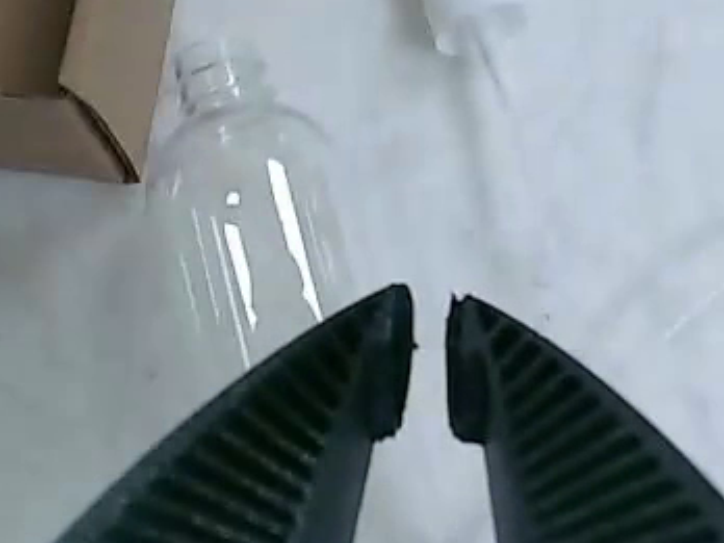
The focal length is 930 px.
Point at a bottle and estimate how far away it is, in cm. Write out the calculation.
Pixel: (238, 184)
Endpoints: (157, 223), (327, 195)
Size in pixels = sqrt((327 - 157)**2 + (223 - 195)**2) = 172 px
Physical size ~ 3.9 cm
Distance = focal length * physical size / size in pixels = 930 * 3.9 / 172 = 21.1 cm
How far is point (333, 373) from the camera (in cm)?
11.8
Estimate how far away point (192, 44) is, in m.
0.225
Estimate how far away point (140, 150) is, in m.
0.206
